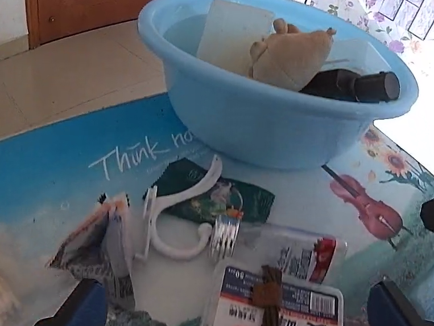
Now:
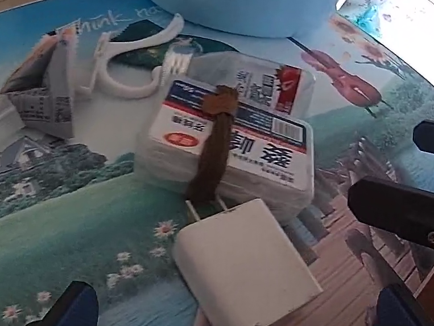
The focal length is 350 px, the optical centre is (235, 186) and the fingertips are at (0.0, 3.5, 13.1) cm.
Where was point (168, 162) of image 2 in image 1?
out of view
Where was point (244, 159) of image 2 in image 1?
out of view
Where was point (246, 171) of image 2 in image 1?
out of view
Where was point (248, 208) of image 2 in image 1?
out of view
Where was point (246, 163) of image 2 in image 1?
out of view
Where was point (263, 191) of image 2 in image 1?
out of view
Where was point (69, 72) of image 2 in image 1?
[125, 248]
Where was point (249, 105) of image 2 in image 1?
[291, 284]
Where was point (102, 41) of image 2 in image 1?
[150, 199]
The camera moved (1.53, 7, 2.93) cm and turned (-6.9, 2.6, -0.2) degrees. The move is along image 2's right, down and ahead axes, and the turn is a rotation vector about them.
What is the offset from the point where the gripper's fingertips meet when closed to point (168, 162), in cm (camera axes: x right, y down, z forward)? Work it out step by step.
In image 1: out of view, so can't triangulate
Depth ≈ 13.7 cm
Right of the camera = (x − centre x) × depth / focal length = (168 − 235) × 13.7 / 350 = -2.6 cm
Down from the camera = (y − centre y) × depth / focal length = (162 − 186) × 13.7 / 350 = -0.9 cm
From the fingertips = (right, down, depth) − fingertips = (-2.6, -0.9, 13.7) − (0.0, 3.5, 13.1) = (-2.6, -4.4, 0.6) cm
If I closed now, would that point be between the fingertips? no
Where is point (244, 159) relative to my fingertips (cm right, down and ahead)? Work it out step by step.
In image 1: out of view, so can't triangulate
Depth ≈ 14.2 cm
Right of the camera = (x − centre x) × depth / focal length = (244 − 235) × 14.2 / 350 = 0.4 cm
Down from the camera = (y − centre y) × depth / focal length = (159 − 186) × 14.2 / 350 = -1.1 cm
From the fingertips = (right, down, depth) − fingertips = (0.4, -1.1, 14.2) − (0.0, 3.5, 13.1) = (0.4, -4.6, 1.1) cm
If I closed now, would that point be between the fingertips? no
